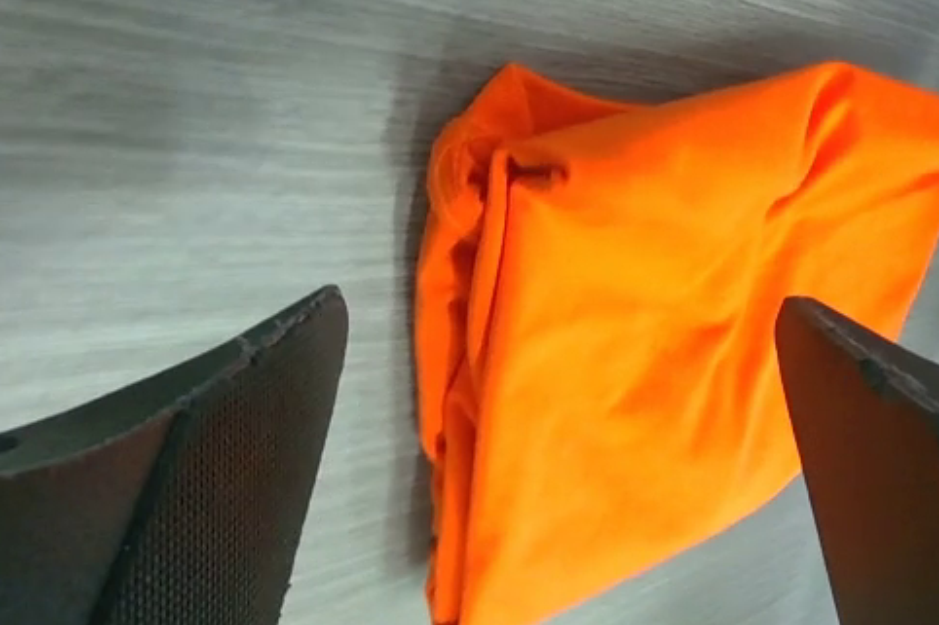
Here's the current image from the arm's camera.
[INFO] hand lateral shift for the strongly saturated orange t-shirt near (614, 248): Right 1.2 centimetres
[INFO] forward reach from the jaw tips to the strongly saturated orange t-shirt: 4.9 centimetres
